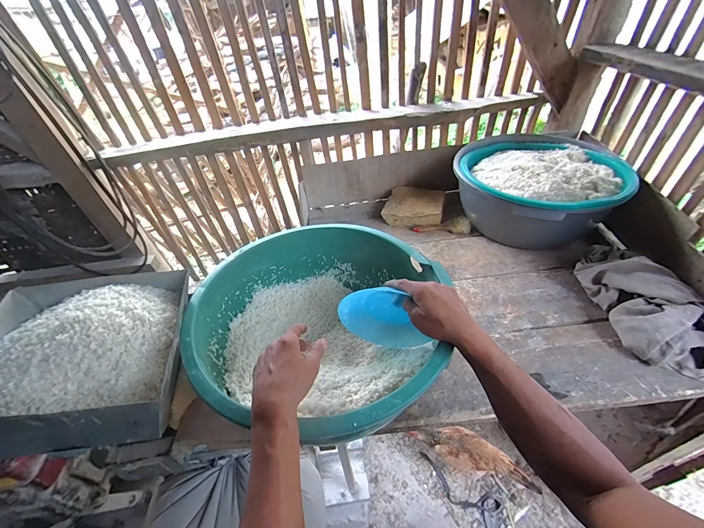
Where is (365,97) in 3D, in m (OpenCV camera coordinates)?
(0.043, -0.536, 1.023)

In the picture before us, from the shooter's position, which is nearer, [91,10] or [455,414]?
[455,414]

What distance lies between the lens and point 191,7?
2.682 feet

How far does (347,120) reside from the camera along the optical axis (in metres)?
1.027

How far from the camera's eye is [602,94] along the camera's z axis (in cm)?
91.4

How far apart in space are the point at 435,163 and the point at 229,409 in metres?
0.918

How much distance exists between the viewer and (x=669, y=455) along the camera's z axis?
760 millimetres

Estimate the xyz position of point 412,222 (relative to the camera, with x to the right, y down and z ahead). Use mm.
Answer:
(187, -127, 975)

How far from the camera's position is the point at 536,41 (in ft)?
2.860

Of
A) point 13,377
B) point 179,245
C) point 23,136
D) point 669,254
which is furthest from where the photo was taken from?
point 179,245

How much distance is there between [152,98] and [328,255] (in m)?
0.738

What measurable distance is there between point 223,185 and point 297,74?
45.8cm

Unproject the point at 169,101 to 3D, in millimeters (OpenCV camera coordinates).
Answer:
(-541, -482, 946)

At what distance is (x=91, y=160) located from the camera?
0.929 meters

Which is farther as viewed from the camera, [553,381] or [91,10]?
[91,10]

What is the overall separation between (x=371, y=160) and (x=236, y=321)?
67.2 centimetres

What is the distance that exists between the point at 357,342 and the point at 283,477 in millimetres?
331

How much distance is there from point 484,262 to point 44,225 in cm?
143.8

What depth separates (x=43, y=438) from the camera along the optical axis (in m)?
0.393

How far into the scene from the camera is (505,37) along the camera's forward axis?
0.930 metres

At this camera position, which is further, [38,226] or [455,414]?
[38,226]

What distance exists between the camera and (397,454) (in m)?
1.277

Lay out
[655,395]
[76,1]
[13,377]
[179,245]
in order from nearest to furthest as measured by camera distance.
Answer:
[13,377], [655,395], [76,1], [179,245]
